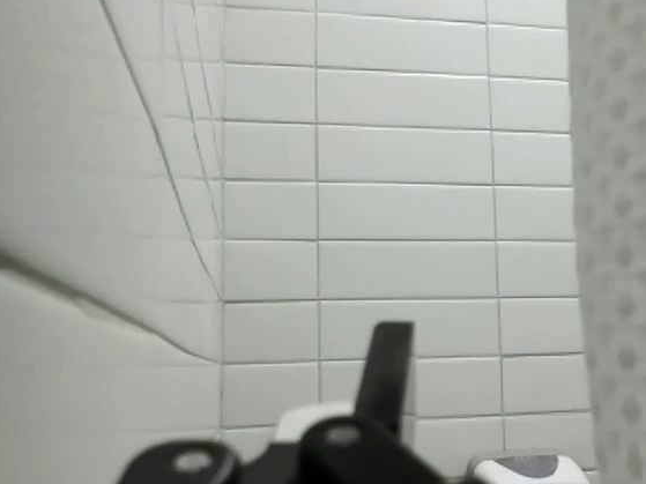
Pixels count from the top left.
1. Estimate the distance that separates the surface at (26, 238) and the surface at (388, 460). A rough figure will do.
9 centimeters
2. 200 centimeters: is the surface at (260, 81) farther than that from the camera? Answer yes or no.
no
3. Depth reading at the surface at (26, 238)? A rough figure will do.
17 centimeters
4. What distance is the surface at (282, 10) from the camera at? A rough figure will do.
120 centimeters
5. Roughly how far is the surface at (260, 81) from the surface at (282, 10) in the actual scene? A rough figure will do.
11 centimeters
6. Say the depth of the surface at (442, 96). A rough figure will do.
119 centimeters
